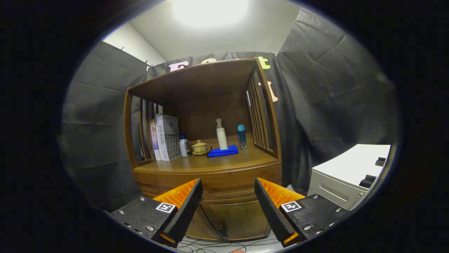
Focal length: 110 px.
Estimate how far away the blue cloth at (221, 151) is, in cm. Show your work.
True span ≈ 13.9 cm
Edge pixels: (207, 155), (237, 148)
Apparent span = sqrt((237 - 207)^2 + (155 - 148)^2) = 31 px
Distance = focal length * true span / apparent span = 110 * 13.9 / 31 = 49.3 cm
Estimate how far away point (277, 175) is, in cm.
30.2
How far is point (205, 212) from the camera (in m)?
0.308
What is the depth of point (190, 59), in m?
1.337
